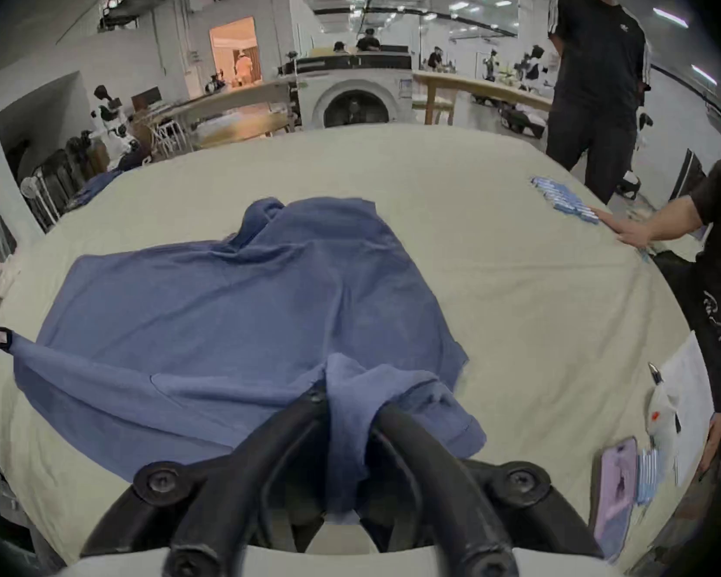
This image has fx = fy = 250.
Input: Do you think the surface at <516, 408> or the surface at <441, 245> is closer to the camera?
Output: The surface at <516, 408>.
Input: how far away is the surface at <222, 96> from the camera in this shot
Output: 91.6 cm.
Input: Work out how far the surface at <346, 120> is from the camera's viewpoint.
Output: 110.8 cm.
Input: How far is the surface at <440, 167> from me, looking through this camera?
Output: 47.2 cm.
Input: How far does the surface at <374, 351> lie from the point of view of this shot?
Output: 20.5 cm.
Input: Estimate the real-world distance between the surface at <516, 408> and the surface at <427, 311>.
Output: 12.4 cm.
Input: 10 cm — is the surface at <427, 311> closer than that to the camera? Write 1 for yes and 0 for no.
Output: 0
